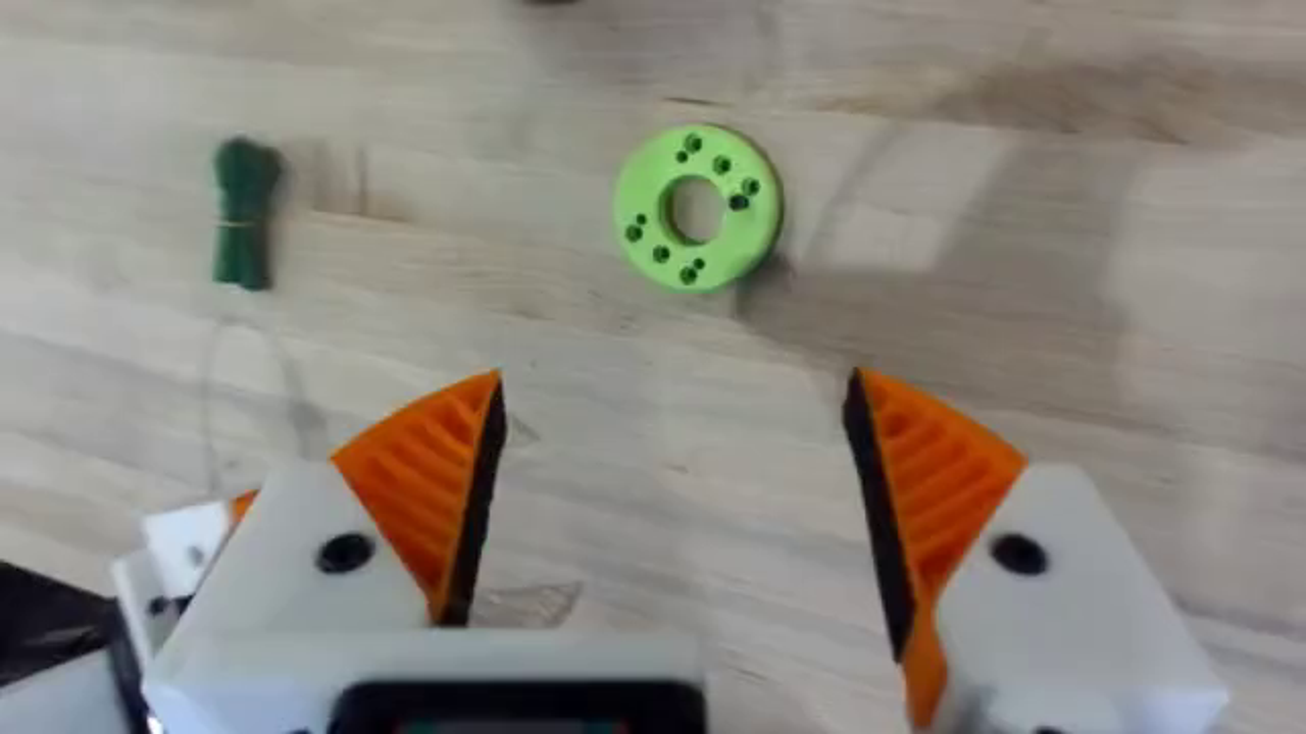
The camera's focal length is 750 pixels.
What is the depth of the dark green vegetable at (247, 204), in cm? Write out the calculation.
Real size ≈ 9.8 cm
Edges: (246, 288), (249, 139)
Size in the image = √((249 - 246)² + (288 - 139)²) = 149 px
Distance = focal length · real size / size in the image = 750 · 9.8 / 149 = 49.3 cm
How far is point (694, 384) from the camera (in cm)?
43.8
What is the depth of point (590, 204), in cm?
43.6
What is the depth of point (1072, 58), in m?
0.350
